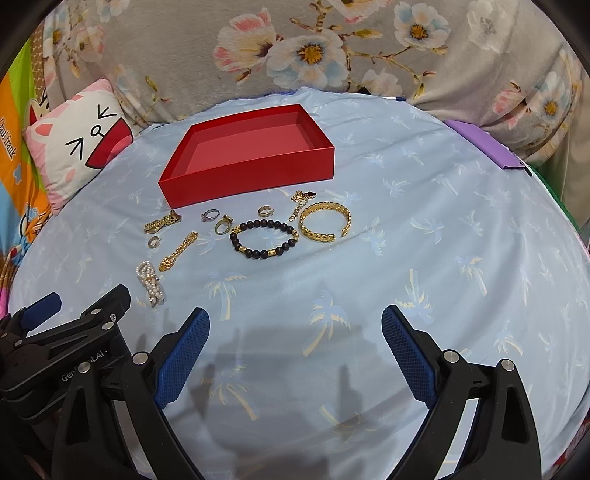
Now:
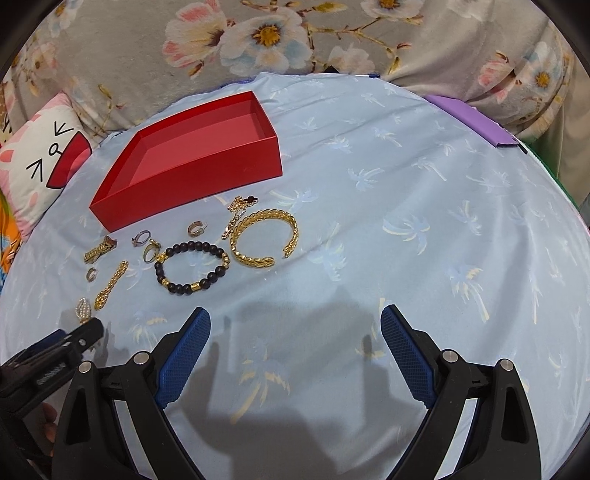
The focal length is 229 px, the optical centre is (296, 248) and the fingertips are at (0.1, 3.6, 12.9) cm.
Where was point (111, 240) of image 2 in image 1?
[176, 214]
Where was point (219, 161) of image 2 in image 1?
[281, 162]
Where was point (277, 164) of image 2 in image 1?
[330, 170]
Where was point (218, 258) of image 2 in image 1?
[288, 234]
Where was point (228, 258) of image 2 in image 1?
[297, 234]
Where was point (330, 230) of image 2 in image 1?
[373, 221]
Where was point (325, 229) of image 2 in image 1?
[369, 220]
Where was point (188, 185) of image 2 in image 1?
[251, 178]
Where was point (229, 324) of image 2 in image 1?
[302, 281]
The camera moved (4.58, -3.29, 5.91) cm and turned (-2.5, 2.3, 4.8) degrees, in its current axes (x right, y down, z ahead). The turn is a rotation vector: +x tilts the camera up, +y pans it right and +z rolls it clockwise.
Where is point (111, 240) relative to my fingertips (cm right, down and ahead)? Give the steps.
Same point in image 1: (176, 214)
Lens distortion: too large to triangulate
Depth ≈ 20.6 cm
Right of the camera ≈ -22.0 cm
Down from the camera ≈ -1.0 cm
From the fingertips = (right, down, depth) - fingertips = (-22.0, -1.0, 20.6) - (0.1, 3.6, 12.9) = (-22.1, -4.6, 7.7) cm
If I closed now, would that point be between the fingertips? no
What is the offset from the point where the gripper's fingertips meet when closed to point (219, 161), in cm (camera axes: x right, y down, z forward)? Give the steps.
Same point in image 1: (281, 162)
Lens distortion: too large to triangulate
Depth ≈ 21.0 cm
Right of the camera ≈ -7.8 cm
Down from the camera ≈ -8.7 cm
From the fingertips = (right, down, depth) - fingertips = (-7.8, -8.7, 21.0) - (0.1, 3.6, 12.9) = (-7.9, -12.3, 8.1) cm
If I closed now, would that point be between the fingertips? no
